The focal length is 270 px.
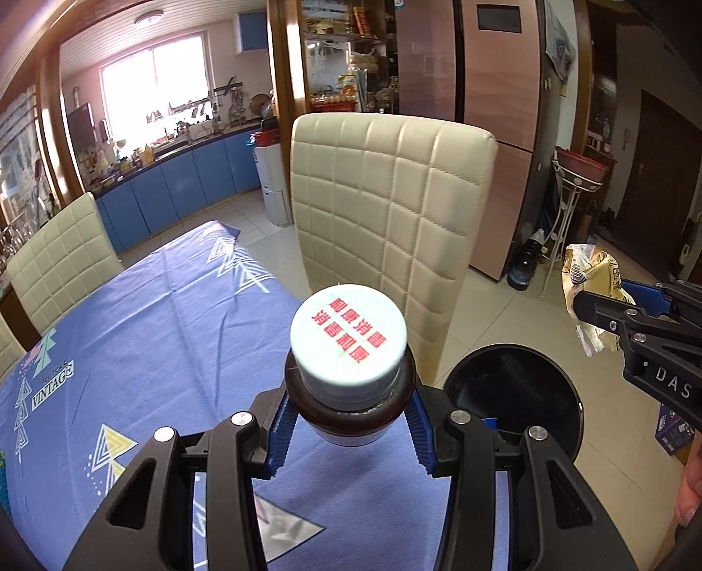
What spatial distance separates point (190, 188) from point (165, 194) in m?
0.289

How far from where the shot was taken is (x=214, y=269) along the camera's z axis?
1.308 ft

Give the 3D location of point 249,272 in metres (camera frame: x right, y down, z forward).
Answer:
(-0.152, -0.039, 0.383)

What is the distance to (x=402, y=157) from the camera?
318 mm

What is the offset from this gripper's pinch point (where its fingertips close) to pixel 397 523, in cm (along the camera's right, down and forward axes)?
(3.6, 13.7, 2.0)

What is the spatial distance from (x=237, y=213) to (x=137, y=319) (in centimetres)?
244.0

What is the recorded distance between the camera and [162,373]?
257mm

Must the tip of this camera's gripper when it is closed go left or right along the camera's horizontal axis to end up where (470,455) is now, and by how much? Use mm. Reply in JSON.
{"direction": "right", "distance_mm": 32}

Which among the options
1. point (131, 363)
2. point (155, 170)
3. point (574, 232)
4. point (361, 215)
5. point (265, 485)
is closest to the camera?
point (265, 485)

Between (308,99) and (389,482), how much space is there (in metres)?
1.820

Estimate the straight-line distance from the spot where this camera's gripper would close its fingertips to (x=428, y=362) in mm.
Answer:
378

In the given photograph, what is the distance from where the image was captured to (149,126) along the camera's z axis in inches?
75.96

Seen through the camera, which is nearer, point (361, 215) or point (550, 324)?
point (361, 215)

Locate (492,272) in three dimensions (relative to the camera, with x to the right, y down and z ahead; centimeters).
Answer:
(82.3, -15.2, 141.5)

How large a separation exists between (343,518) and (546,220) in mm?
1992

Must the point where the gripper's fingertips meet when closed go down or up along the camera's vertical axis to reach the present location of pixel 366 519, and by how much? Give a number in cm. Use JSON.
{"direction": "down", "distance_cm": 13.4}

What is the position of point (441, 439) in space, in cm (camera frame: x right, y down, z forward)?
(2.7, 4.1, 6.9)

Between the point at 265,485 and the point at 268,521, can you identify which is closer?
the point at 268,521

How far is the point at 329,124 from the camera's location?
39.2cm

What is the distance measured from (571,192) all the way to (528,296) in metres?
0.681

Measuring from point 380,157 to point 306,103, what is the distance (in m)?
1.452

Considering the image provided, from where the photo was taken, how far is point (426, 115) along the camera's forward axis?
119.5 centimetres

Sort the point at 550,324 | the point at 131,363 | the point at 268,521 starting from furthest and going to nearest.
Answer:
the point at 550,324 > the point at 131,363 > the point at 268,521

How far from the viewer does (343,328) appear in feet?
0.216

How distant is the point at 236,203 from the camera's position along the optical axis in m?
2.661

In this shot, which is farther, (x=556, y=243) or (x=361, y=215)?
(x=556, y=243)

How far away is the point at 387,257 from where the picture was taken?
41.9 centimetres
